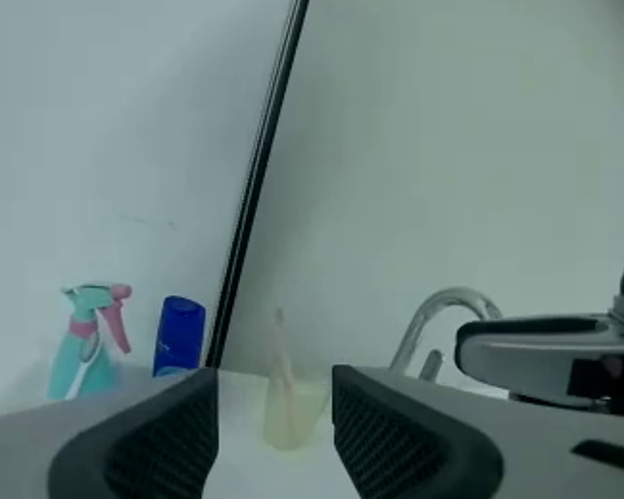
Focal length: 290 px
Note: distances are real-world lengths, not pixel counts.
<question>how far apart point (20, 192) and point (162, 125)</question>
<answer>23.9 cm</answer>
<question>Compute the depth of point (383, 436) in camera coordinates.</question>
<answer>7.4 cm</answer>
<question>From the viewpoint of this shot, is point (162, 125) under 50 cm away?</question>
<answer>yes</answer>
<question>Tell me: point (121, 359) or point (377, 217), which is nearer the camera?</question>
<answer>point (121, 359)</answer>
<question>What is the distance between the camera and point (91, 190)?</question>
<answer>30.9 cm</answer>
